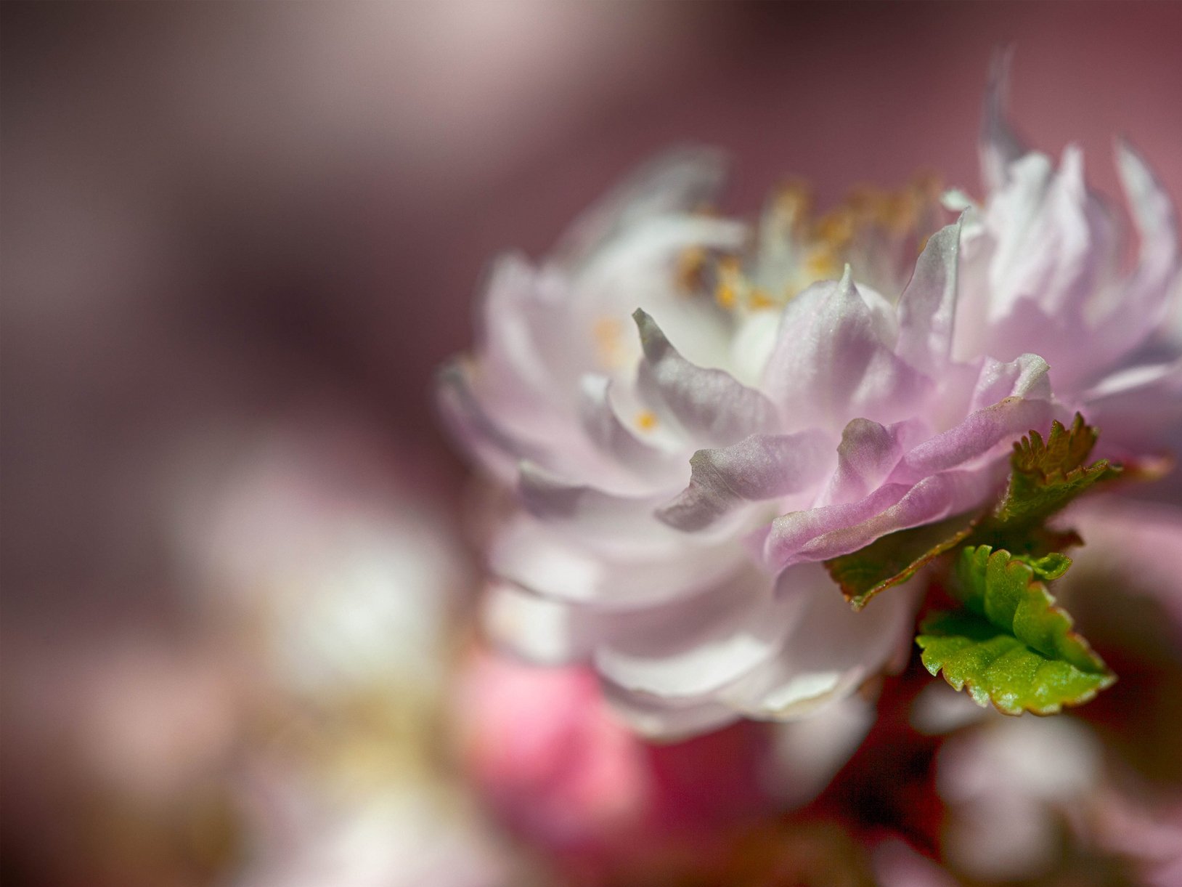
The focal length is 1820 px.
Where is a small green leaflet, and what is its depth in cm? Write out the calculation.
Pixel: (1000, 527)
Edge pixels: (841, 589), (1103, 460)
Size in pixels = sqrt((1103 - 841)^2 + (589 - 460)^2) = 292 px
Actual size: about 1.3 cm
Depth = focal length * actual size / size in pixels = 1820 * 1.3 / 292 = 8.1 cm
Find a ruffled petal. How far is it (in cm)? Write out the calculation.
Pixel: (604, 571)
Edge pixels: (489, 559), (749, 565)
Size in pixels = sqrt((749 - 489)^2 + (565 - 559)^2) = 260 px
Actual size: about 1.3 cm
Depth = focal length * actual size / size in pixels = 1820 * 1.3 / 260 = 9.1 cm
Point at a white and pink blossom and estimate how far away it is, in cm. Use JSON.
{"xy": [819, 412], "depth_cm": 8.5}
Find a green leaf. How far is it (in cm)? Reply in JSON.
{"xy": [1011, 638], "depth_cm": 8.1}
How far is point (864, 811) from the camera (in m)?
0.10
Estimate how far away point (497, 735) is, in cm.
11.7
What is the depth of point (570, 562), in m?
0.10
